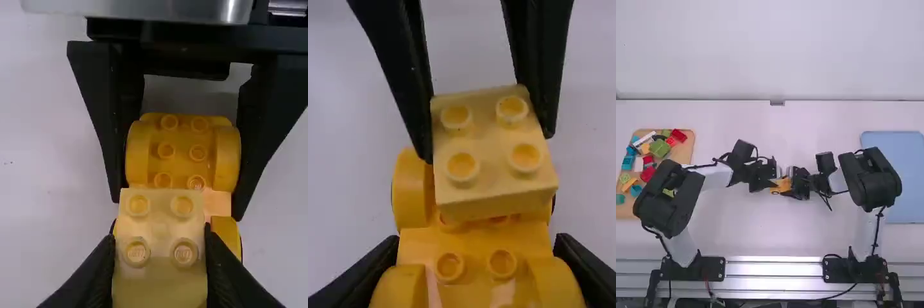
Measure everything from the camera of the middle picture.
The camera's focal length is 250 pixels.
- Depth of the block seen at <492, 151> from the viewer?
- Depth: 2.8 in.
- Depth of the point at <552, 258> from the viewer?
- Depth: 2.8 in.
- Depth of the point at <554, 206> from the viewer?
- Depth: 4.0 in.
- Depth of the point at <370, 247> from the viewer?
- Depth: 4.2 in.
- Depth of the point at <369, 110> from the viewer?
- Depth: 6.2 in.
